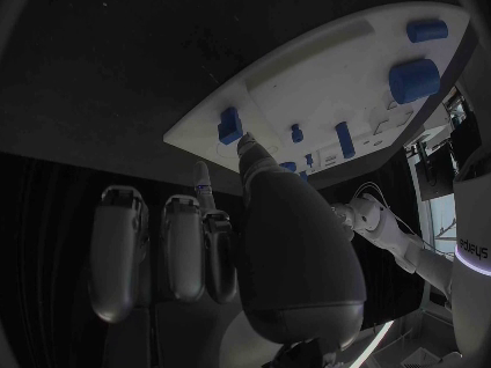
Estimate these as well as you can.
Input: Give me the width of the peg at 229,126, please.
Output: 22 millimetres
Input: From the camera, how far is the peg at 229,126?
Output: 143 millimetres
